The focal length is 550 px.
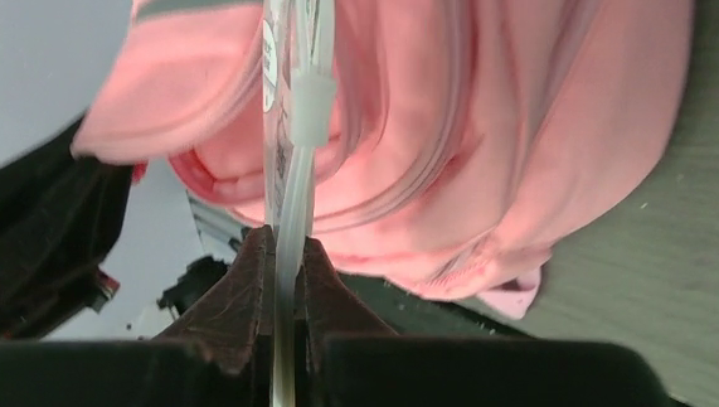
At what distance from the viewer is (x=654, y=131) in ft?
0.767

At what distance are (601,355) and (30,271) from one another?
0.230 metres

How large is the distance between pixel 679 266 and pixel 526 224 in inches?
3.30

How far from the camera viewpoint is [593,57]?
20.8 centimetres

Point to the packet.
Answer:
(291, 91)

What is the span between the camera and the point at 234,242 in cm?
77.5

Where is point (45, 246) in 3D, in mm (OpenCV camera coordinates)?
(-132, 18, 217)

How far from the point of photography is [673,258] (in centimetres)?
27.7

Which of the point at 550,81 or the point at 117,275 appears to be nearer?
the point at 550,81

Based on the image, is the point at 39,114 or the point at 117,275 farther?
the point at 117,275

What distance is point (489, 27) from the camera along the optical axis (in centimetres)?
19.6

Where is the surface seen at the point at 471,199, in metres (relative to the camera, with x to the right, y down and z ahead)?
(0.046, -0.002, 0.236)

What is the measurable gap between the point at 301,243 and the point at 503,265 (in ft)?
0.638

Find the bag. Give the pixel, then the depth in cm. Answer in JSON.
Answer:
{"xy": [505, 66], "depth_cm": 20.4}

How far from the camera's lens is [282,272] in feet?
0.357

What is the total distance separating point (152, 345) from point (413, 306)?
442mm

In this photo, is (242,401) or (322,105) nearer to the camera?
(242,401)

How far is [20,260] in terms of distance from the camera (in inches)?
8.21

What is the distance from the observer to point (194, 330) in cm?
7.9
